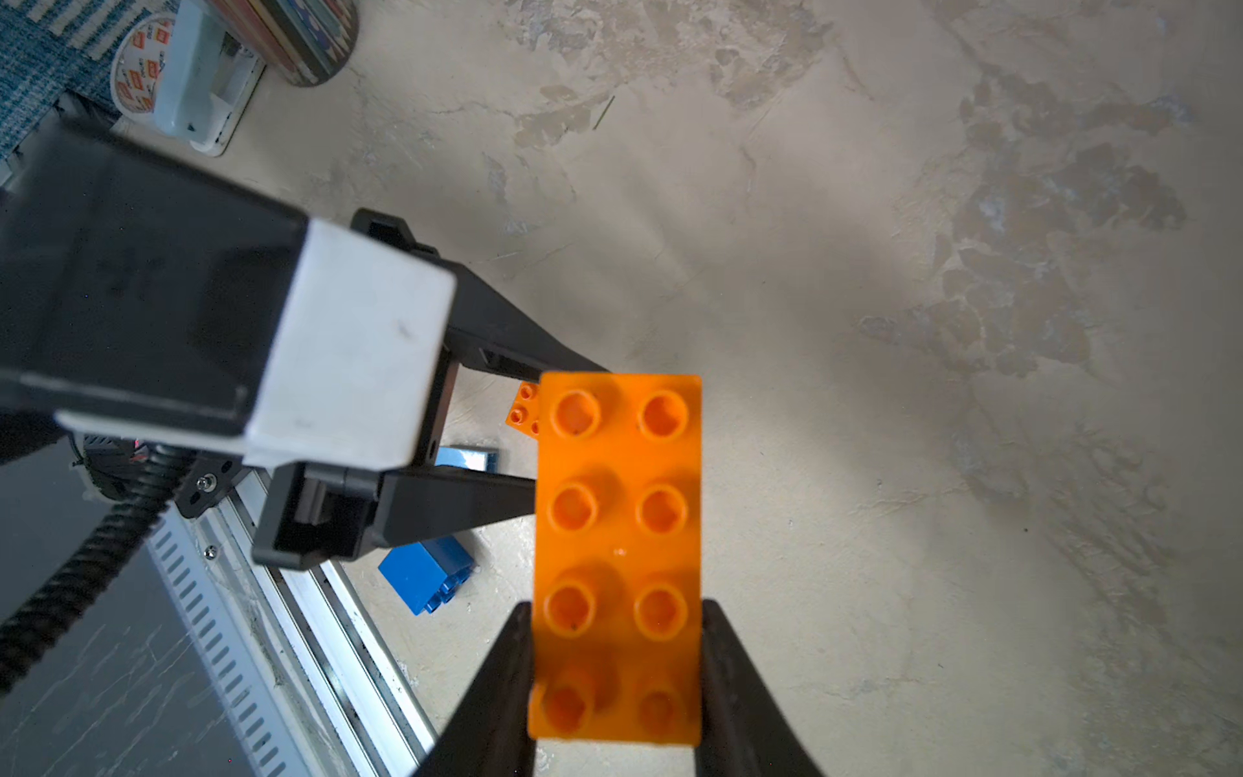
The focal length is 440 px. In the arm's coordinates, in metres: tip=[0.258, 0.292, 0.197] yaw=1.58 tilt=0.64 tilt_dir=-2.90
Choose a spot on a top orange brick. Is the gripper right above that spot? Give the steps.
Top orange brick: pixel (619, 512)
Going straight down, the gripper lands at: (617, 634)
Offset right in the picture ≈ 0.002 m
Offset up in the picture ≈ 0.025 m
Picture right, in the arm's axes = (cos(yaw), sin(yaw)) = (cos(1.58), sin(1.58)) = (-0.009, 1.000)
Picture up, in the arm's axes = (-sin(yaw), cos(yaw)) = (-1.000, -0.009)
Move = offset right × picture right + offset up × picture up = 0.002 × (-0.009, 1.000) + 0.025 × (-1.000, -0.009) = (-0.025, 0.002) m
Goal = tip + move = (0.258, 0.292) + (-0.025, 0.002) = (0.233, 0.294) m
Length of the move = √((-0.025)² + 0.002²) = 0.025 m
Lined up (within 0.02 m)? 0.025 ≥ 0.02, so no
